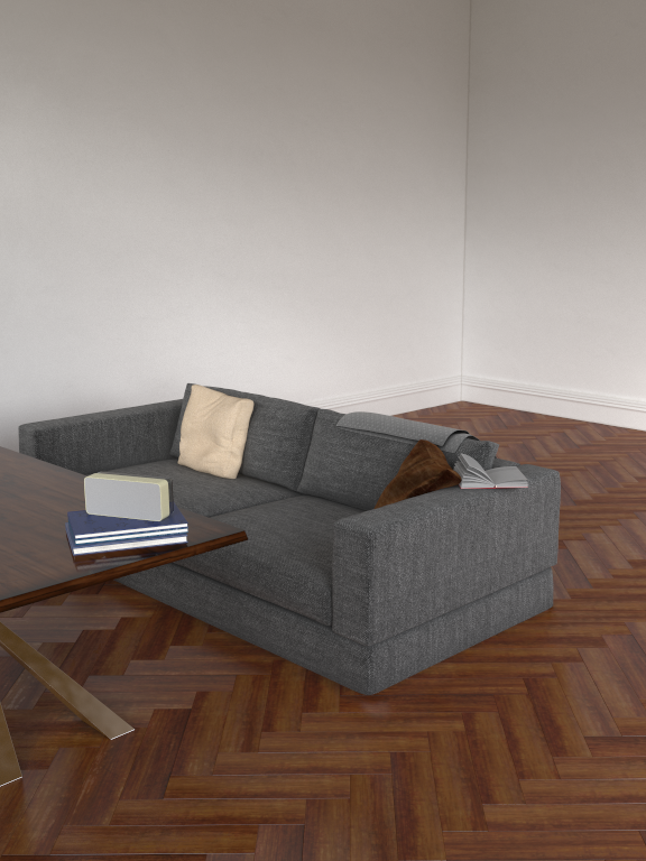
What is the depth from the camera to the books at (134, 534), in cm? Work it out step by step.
Edges: (68, 534), (187, 532)
Physical span across the line of sight ≈ 37.9 cm
Span in the image = √((187 − 68)² + (534 − 532)²) = 119 px
Focal length ≈ 990 px
Depth = focal length × physical span / span in the image = 990 × 37.9 / 119 = 315.3 cm
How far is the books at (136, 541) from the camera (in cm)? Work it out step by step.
Edges: (71, 547), (187, 538)
Physical span across the line of sight ≈ 37.2 cm
Span in the image = √((187 − 71)² + (547 − 538)²) = 116 px
Depth = focal length × physical span / span in the image = 990 × 37.2 / 116 = 317.5 cm
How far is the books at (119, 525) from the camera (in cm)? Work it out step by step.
Edges: (67, 528), (186, 521)
Physical span across the line of sight ≈ 38.2 cm
Span in the image = √((186 − 67)² + (528 − 521)²) = 119 px
Depth = focal length × physical span / span in the image = 990 × 38.2 / 119 = 317.8 cm
